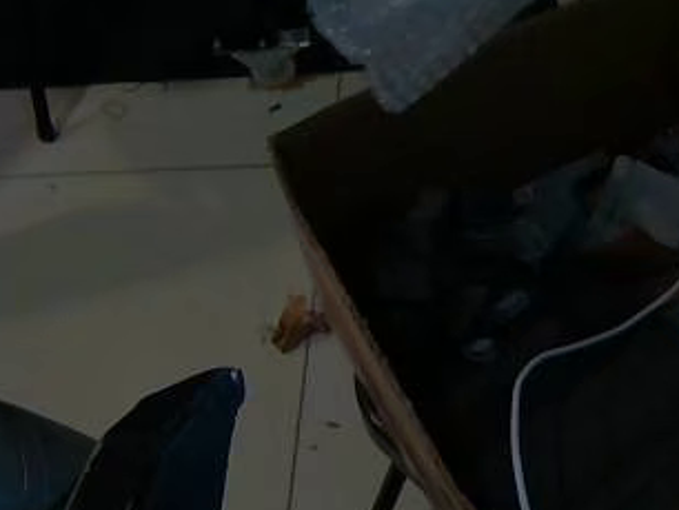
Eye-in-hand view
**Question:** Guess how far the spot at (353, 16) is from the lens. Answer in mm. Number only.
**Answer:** 396

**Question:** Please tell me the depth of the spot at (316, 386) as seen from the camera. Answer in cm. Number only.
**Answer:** 108.6

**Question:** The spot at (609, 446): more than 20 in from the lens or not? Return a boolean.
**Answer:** False

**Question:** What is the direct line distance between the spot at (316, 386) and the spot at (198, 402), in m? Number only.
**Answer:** 0.994

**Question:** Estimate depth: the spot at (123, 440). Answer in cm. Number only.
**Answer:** 9.0

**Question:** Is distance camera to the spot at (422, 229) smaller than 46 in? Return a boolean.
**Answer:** True

